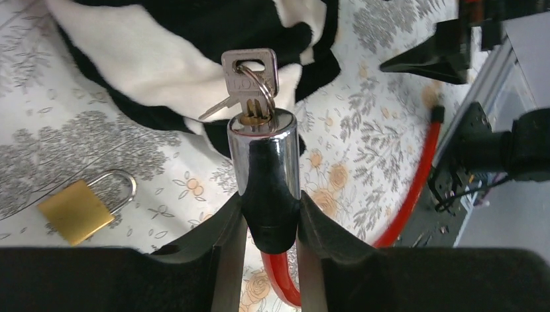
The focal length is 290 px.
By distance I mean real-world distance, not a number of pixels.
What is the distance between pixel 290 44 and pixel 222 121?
0.075 metres

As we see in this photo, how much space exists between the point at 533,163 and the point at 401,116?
167 mm

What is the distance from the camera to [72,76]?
210 mm

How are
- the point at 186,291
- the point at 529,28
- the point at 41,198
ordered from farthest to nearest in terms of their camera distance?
the point at 529,28, the point at 41,198, the point at 186,291

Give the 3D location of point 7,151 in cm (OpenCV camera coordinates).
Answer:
(-17.9, -0.3, 19.0)

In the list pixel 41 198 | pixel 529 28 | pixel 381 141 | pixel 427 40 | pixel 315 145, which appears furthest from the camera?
pixel 529 28

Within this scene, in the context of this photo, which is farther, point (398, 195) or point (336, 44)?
point (398, 195)

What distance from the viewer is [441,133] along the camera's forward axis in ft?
1.455

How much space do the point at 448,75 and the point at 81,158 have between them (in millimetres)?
310

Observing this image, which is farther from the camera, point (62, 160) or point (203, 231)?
point (62, 160)

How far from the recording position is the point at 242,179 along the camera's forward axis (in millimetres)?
106

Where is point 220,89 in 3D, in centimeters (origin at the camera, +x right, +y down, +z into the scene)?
(-3.6, -4.4, 18.9)

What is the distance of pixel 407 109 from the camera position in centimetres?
40.4

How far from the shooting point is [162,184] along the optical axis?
23.7 centimetres

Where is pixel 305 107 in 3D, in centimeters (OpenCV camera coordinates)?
(3.4, -5.4, 31.4)

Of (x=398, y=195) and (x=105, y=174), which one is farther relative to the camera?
(x=398, y=195)

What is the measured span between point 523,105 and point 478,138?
29.2 centimetres

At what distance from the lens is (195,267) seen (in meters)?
0.046

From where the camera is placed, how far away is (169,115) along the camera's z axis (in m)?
0.211

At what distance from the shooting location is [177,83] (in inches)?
7.23

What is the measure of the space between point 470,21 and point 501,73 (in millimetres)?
505

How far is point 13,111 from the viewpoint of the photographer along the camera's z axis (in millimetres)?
192

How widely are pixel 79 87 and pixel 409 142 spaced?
1.270 ft
